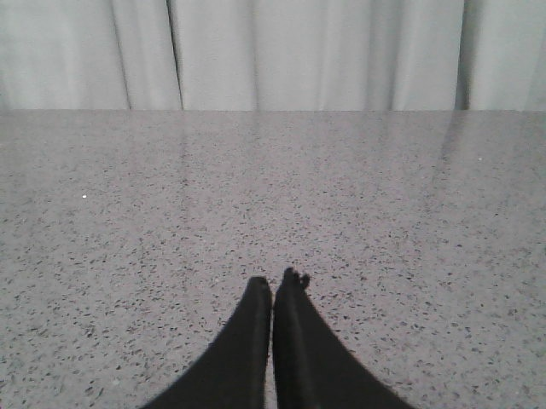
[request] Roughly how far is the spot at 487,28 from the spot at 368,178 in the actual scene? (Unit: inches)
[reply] Close to 13.5 inches.
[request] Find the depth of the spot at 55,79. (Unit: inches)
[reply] Approximately 22.5 inches.
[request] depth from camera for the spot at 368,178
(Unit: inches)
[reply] The depth is 15.7 inches.
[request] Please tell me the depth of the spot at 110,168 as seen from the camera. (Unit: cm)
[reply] The spot at 110,168 sits about 40.8 centimeters away.
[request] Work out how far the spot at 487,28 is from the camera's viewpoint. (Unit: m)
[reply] I'd say 0.580 meters.
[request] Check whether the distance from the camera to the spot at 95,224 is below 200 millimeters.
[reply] Nope.
